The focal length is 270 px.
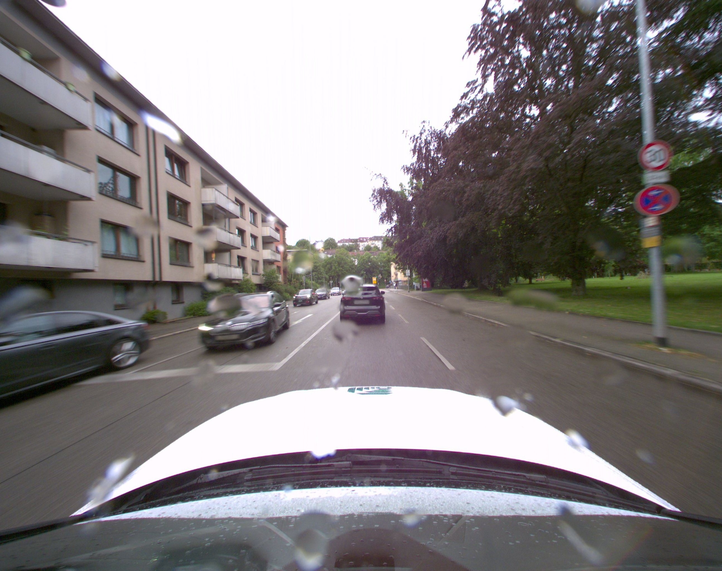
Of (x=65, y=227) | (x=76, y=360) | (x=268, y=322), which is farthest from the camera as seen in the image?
(x=65, y=227)

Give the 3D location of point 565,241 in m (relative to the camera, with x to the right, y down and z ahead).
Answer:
(12.08, -2.56, 16.38)

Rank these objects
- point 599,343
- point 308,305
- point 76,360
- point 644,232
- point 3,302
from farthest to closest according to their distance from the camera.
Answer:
point 308,305, point 644,232, point 3,302, point 599,343, point 76,360

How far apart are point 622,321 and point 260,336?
35.1 ft

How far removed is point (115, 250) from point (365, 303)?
1252cm

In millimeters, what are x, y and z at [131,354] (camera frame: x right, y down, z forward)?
(-5409, 1602, 6222)

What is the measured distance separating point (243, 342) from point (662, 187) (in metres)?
9.95

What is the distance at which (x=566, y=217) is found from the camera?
13383 mm

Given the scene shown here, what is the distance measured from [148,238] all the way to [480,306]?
18614mm

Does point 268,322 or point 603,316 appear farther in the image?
point 603,316

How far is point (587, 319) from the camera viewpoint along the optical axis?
349 inches

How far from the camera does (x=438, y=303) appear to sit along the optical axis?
19.2m

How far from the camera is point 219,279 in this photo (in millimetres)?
21935

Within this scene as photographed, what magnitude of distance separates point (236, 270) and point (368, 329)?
17897 mm

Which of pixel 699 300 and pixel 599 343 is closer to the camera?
pixel 599 343

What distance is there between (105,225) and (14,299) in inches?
190

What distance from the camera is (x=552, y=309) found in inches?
449

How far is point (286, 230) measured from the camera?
4334cm

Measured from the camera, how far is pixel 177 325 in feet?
44.4

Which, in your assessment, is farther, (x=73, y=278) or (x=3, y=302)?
(x=73, y=278)

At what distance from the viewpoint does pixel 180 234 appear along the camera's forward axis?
17372 millimetres

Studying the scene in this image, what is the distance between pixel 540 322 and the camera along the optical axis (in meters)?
9.05

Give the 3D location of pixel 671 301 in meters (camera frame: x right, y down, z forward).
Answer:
(12.53, 0.71, 11.08)
